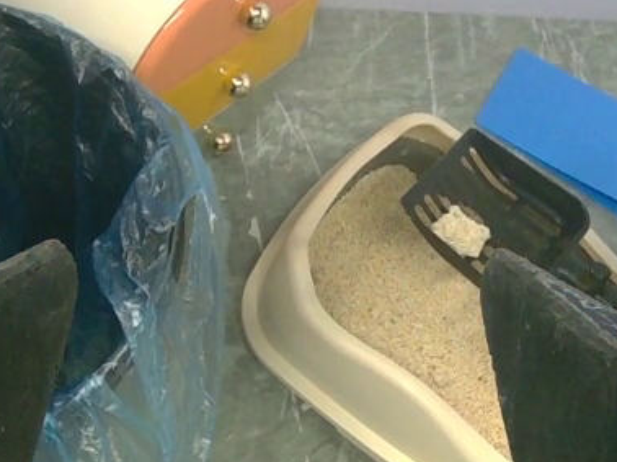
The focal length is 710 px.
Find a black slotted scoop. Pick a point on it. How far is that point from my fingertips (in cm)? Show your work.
Where the fingertips would meet: at (275, 255), depth ≈ 14.9 cm
Black slotted scoop: at (482, 183), depth ≈ 53.7 cm
Ahead = object depth − fingertip depth = 53.7 − 14.9 = 38.8 cm
Right of the fingertips ≈ 14.1 cm
Down from the fingertips ≈ -0.9 cm
Distance = √(ahead² + right² + down²) = √(38.8² + 14.1² + (-0.9)²) = 41.3 cm
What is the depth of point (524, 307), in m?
0.122
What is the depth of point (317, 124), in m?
0.737
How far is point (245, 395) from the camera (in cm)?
56.3
